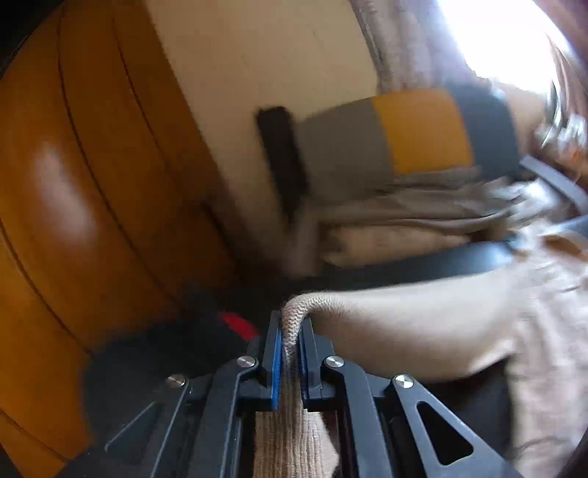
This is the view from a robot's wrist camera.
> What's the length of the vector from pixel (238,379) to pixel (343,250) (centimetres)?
74.9
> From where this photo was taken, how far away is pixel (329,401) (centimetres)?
7.0
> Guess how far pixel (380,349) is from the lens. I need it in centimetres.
14.8
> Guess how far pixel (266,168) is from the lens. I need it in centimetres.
121.1
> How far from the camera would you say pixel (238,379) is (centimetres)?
7.2
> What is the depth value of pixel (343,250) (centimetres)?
79.0
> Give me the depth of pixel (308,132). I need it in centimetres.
95.7
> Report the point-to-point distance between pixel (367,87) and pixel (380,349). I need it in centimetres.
118.4
